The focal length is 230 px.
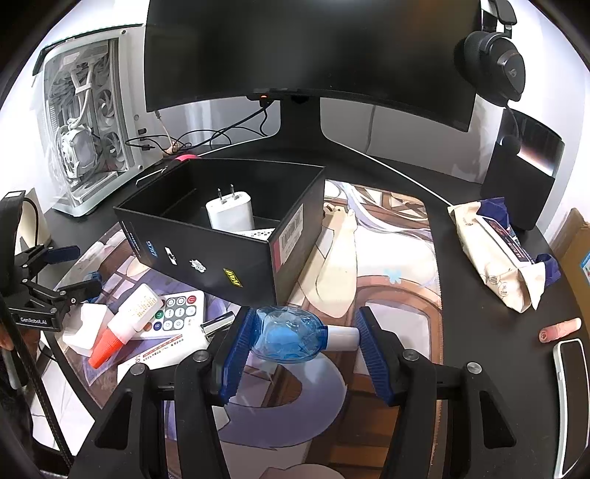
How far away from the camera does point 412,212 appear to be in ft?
0.904

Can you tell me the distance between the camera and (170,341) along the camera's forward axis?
124 millimetres

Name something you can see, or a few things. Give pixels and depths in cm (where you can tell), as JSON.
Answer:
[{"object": "white charger", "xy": [231, 214], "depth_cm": 19.4}, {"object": "clear blue plastic bottle", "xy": [290, 334]}, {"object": "dark monitor", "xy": [310, 52]}, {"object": "open black cardboard box", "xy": [207, 254], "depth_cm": 13.9}]

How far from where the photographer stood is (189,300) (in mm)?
163

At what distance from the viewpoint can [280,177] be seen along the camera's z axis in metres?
0.212

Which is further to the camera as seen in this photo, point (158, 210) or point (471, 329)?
point (158, 210)

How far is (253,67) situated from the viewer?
24.5 cm

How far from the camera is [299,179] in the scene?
206 millimetres

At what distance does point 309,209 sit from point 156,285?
159 mm

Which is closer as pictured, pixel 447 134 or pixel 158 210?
pixel 158 210

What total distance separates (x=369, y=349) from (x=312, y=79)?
32.5cm

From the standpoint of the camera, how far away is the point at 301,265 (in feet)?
0.626

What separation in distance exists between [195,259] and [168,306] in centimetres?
5.2

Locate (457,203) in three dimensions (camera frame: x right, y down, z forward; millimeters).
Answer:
(251, -87, 307)

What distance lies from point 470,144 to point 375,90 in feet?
1.068

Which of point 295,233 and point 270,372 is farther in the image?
point 295,233

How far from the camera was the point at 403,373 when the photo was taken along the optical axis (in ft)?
0.219

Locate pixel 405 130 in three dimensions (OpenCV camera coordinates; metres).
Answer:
(0.217, -0.274, 0.401)
